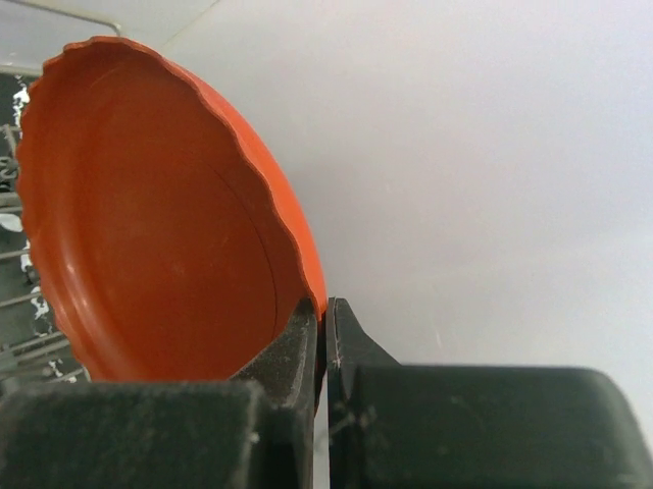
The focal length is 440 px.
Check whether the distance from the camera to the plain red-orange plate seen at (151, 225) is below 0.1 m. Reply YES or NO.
NO.
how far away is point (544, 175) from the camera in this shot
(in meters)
Approx. 0.245 m.
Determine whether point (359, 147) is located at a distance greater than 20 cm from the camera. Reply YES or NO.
YES.
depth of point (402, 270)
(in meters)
Approx. 0.308 m.
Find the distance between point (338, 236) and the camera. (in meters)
Approx. 0.332 m.
